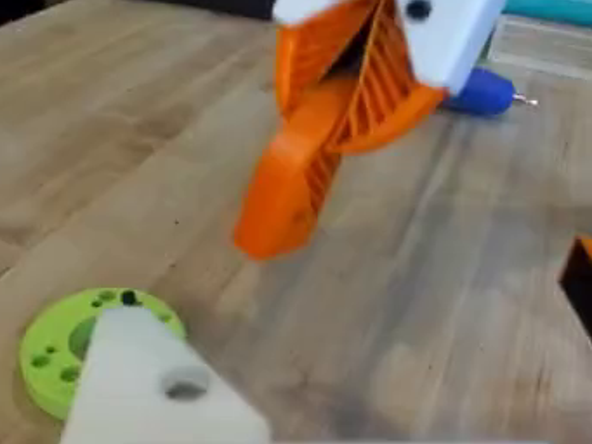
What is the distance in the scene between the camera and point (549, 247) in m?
0.495

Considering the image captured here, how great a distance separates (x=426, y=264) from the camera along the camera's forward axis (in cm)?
46.3

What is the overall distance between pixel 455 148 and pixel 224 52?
305mm

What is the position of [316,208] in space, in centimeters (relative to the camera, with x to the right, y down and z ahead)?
(1.0, -0.6, 30.4)

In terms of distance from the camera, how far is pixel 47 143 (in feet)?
1.786

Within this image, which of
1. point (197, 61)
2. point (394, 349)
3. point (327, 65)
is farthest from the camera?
point (197, 61)

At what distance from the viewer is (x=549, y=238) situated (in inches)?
19.90

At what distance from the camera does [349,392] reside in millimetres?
360

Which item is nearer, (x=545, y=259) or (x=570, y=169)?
(x=545, y=259)

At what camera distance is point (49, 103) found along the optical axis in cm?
60.4

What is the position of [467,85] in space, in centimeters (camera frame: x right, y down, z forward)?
(17.4, -13.8, 64.9)

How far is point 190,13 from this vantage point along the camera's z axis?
2.796 feet

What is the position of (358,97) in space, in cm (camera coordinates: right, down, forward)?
(2.6, -5.2, 26.6)

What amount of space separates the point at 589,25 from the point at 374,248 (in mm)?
487

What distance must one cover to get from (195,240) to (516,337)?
0.228 m

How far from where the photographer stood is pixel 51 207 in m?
0.471

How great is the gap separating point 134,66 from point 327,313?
1.364 feet

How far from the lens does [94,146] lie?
549 millimetres

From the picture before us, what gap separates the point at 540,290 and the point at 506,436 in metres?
0.137

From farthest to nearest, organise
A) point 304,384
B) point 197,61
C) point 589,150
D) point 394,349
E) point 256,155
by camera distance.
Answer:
point 197,61
point 589,150
point 256,155
point 394,349
point 304,384

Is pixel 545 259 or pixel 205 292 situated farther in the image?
pixel 545 259

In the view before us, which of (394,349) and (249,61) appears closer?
(394,349)

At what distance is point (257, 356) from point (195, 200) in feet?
0.547
